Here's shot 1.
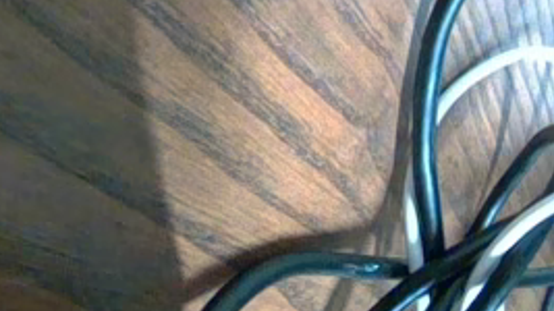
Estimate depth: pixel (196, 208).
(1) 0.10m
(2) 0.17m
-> 1
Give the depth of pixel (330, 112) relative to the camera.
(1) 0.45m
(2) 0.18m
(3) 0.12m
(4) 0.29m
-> 3
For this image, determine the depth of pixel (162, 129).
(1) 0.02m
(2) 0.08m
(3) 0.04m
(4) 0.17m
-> 2
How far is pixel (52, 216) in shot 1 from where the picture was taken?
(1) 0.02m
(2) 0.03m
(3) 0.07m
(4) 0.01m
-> 3
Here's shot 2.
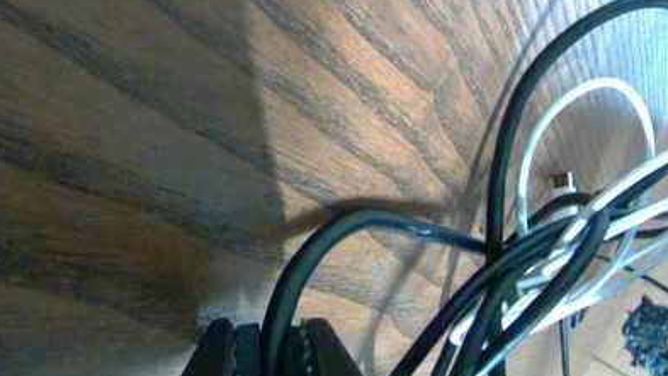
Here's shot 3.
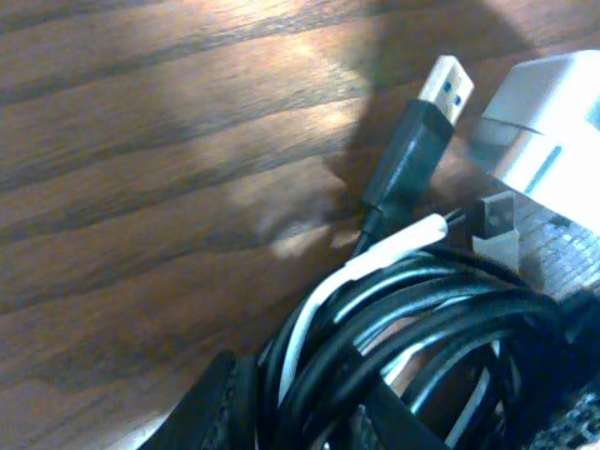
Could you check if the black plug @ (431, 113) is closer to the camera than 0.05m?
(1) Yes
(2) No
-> 2
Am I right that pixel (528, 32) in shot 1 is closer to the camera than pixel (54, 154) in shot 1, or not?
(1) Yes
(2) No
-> 2
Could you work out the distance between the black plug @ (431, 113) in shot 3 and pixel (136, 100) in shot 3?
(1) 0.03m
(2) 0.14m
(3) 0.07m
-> 3
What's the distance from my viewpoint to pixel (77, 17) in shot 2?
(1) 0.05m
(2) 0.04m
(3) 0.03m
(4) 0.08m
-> 1
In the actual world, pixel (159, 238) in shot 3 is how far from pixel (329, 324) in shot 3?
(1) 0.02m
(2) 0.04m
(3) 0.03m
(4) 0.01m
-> 2
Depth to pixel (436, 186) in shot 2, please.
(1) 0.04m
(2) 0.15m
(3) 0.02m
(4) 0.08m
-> 2
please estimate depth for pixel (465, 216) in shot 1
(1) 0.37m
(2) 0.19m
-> 2
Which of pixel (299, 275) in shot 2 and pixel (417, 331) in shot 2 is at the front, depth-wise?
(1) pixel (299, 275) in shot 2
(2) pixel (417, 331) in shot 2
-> 1
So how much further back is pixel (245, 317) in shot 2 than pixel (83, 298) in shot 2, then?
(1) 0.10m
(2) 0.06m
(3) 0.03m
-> 3
